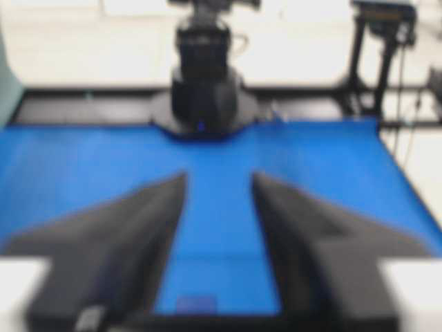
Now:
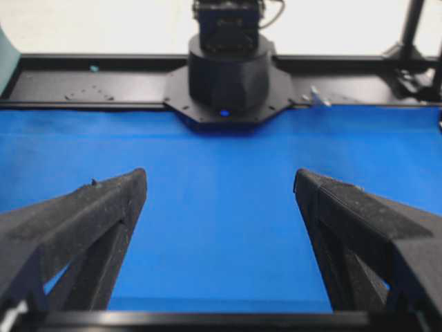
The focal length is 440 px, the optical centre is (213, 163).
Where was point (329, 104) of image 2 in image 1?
[287, 120]
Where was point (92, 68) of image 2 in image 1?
[86, 96]
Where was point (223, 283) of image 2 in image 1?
[201, 249]
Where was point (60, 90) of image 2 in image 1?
[60, 114]
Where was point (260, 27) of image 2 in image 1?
[228, 58]
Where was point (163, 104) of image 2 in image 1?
[149, 123]
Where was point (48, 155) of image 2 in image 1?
[53, 162]
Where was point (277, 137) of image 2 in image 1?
[244, 146]
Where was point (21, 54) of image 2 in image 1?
[25, 87]
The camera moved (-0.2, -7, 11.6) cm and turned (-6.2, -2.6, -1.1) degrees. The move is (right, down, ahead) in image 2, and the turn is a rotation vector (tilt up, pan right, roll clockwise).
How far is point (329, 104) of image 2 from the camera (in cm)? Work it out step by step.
Match in image 1: (287, 120)
Lens distortion: small
Corrected for the turn = (287, 120) rotated by (6.2, 2.6, 1.1) degrees = (310, 72)
Shift in y = 72 − 104 = -32 px
Pixels from centre = 72 − 163 = -91 px
Depth = (focal length × move down − pixels from centre × move ahead) / shift = (440 × (-7) − (-91) × 11.6) / (-32) = (-3080 − (-1055.6)) / (-32) = -2024.4 / (-32) = 63.3 cm
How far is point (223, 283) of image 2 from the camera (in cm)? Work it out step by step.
Match in image 1: (201, 249)
Lens distortion: small
Corrected for the turn = (201, 249) rotated by (6.2, 2.6, 1.1) degrees = (220, 200)
Shift in y = 200 − 283 = -83 px
Pixels from centre = 200 − 163 = 37 px
Depth = (focal length × move down − pixels from centre × move ahead) / shift = (440 × (-7) − 37 × 11.6) / (-83) = (-3080 − 429.2) / (-83) = -3509.2 / (-83) = 42.3 cm
